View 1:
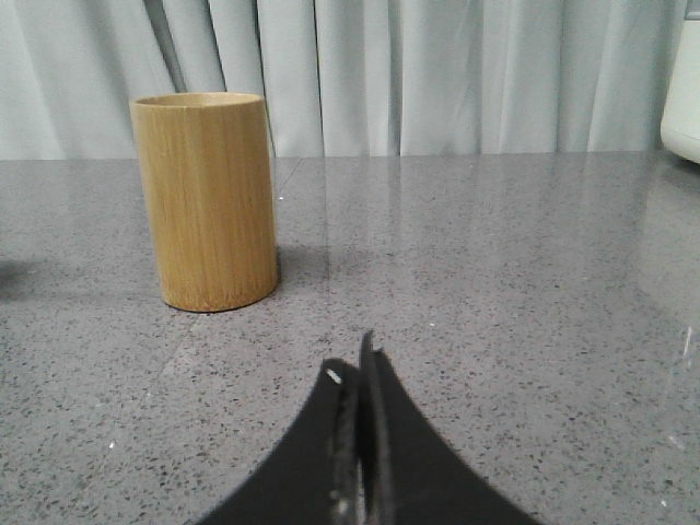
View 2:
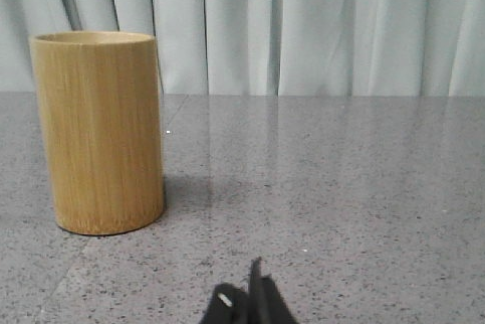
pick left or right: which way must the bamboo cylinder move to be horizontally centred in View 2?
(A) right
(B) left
A
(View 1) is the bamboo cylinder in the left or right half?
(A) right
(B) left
B
